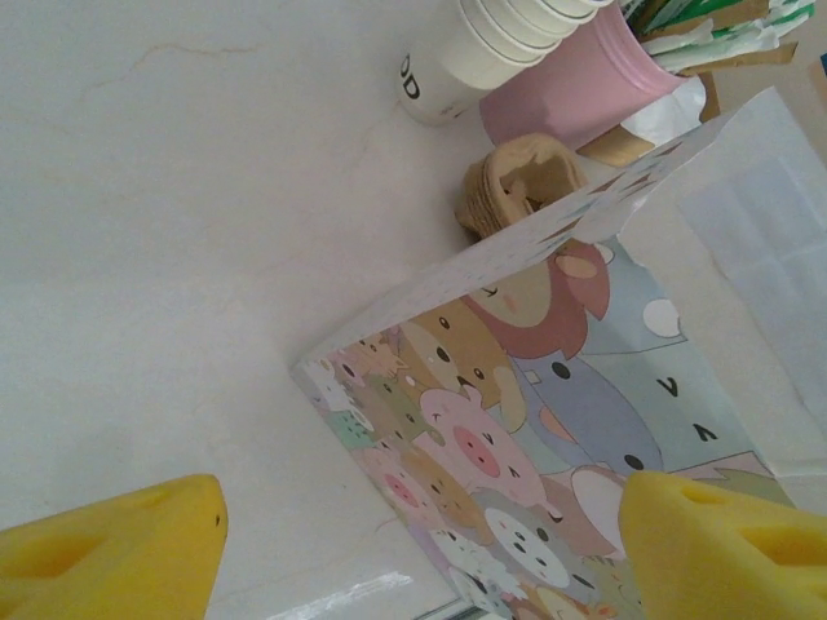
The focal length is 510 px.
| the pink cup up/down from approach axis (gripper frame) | 64 millimetres up |
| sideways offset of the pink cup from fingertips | 139 millimetres to the right |
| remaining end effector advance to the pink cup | 361 millimetres |
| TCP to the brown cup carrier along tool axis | 373 millimetres |
